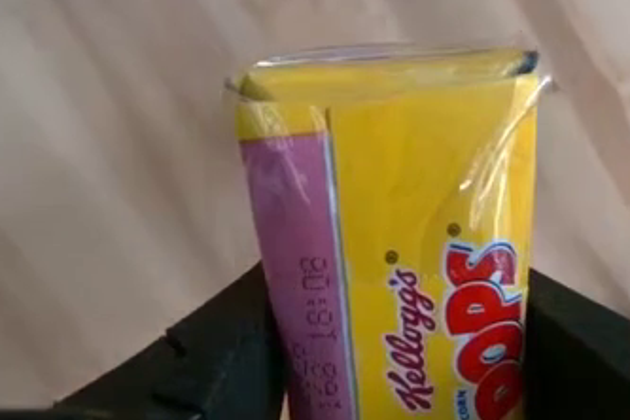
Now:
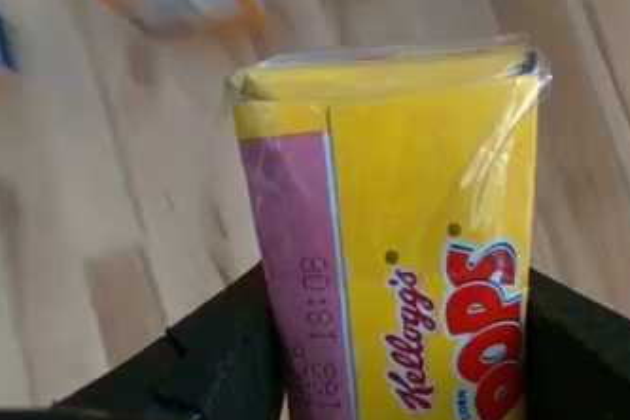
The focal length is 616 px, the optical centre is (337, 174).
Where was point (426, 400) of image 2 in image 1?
moved
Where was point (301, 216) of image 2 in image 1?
moved
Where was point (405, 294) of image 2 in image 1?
moved
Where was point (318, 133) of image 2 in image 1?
moved
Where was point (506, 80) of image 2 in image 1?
moved
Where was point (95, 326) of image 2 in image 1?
out of view
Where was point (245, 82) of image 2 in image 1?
moved
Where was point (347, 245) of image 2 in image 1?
moved
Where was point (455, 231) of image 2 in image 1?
moved
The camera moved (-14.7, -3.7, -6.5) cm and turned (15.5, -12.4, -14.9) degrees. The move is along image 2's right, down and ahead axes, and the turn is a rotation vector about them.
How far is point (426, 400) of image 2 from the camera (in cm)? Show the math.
In image 1: it moved, so can't triangulate
Depth by eye ~ 8.0 cm
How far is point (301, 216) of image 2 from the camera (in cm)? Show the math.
In image 1: it moved, so can't triangulate
Depth by eye ~ 7.7 cm
